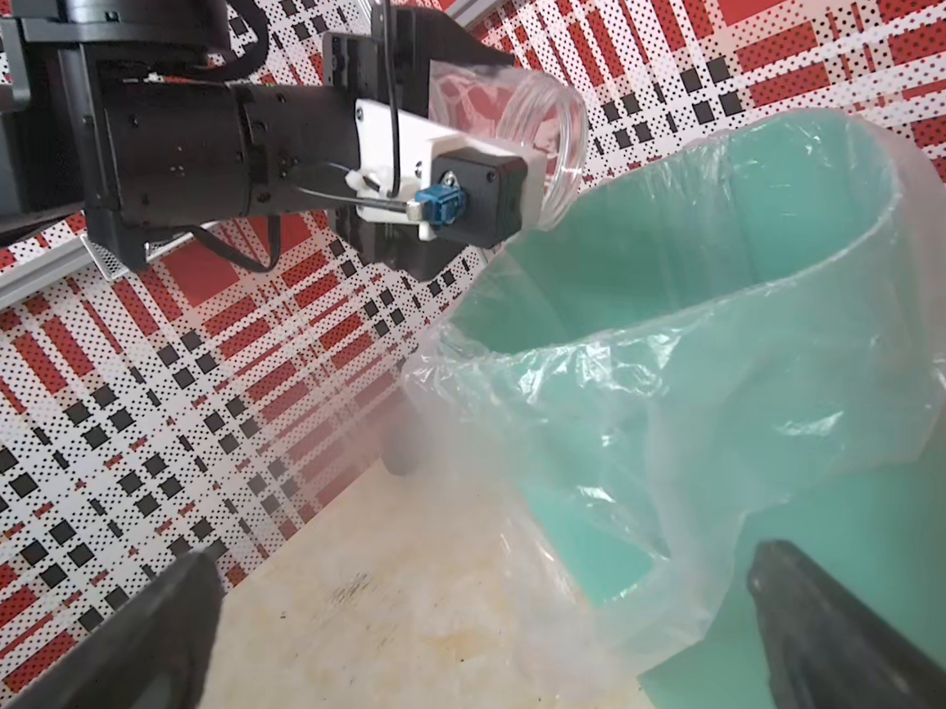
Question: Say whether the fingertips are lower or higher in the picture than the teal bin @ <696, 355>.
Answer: The fingertips are lower in the picture.

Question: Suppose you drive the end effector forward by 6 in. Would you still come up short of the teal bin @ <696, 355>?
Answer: no

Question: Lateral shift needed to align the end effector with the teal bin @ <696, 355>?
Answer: About 7 cm to the right, I think.

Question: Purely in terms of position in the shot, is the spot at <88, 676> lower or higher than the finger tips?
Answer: In the shot, the spot at <88, 676> appears lower than the finger tips.

